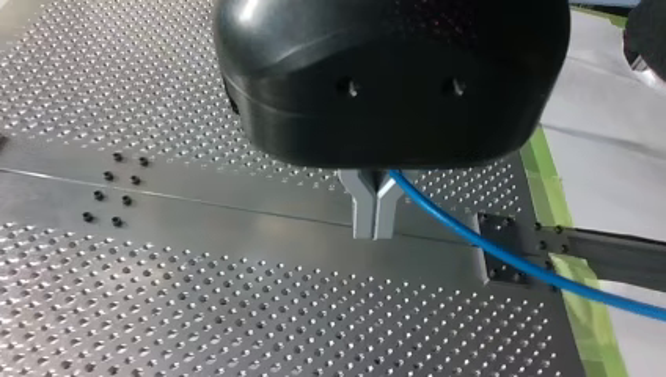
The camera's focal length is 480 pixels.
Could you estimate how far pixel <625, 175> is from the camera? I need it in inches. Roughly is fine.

about 28 inches

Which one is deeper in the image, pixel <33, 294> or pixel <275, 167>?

pixel <275, 167>

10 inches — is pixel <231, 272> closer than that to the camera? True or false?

false

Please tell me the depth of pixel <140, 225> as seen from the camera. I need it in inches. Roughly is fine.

about 20 inches

